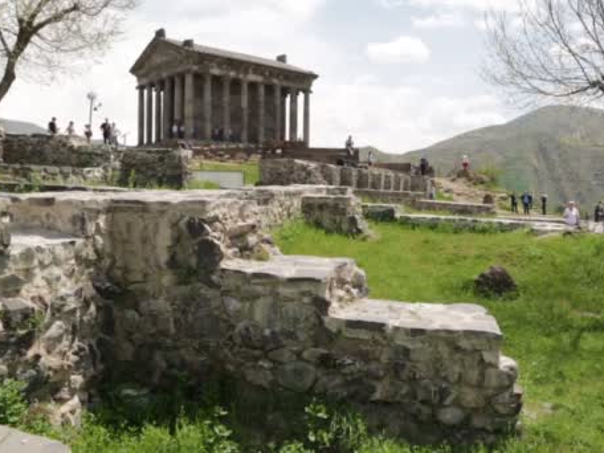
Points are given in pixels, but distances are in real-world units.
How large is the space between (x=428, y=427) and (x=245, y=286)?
1.88 meters

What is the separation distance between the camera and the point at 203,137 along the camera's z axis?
4253cm

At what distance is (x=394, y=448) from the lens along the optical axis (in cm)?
414

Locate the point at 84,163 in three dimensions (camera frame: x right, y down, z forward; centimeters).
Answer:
(-581, -168, 1548)

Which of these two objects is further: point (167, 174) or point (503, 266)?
point (167, 174)

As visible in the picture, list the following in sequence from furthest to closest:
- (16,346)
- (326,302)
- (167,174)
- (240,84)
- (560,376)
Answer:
(240,84), (167,174), (560,376), (326,302), (16,346)

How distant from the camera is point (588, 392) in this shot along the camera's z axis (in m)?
6.21

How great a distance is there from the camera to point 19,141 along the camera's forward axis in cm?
1586

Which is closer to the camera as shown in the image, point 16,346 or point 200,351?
point 16,346

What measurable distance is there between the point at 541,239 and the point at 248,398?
852cm

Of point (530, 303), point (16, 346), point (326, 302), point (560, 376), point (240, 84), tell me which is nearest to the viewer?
point (16, 346)

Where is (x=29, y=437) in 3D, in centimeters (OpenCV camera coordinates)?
(-138, 107, 295)

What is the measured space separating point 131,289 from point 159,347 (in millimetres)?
585

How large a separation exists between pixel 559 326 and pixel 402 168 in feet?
68.8

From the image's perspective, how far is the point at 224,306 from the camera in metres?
4.98

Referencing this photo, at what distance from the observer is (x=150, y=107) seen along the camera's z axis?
151ft

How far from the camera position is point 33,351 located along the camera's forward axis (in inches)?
161

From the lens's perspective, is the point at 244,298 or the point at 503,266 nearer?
the point at 244,298

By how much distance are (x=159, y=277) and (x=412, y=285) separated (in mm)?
4931

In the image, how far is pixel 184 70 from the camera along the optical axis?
40318 mm

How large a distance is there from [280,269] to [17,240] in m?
2.07

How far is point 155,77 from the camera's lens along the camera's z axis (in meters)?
44.8

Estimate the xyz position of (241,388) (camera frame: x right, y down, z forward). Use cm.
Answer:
(-51, 138, 487)
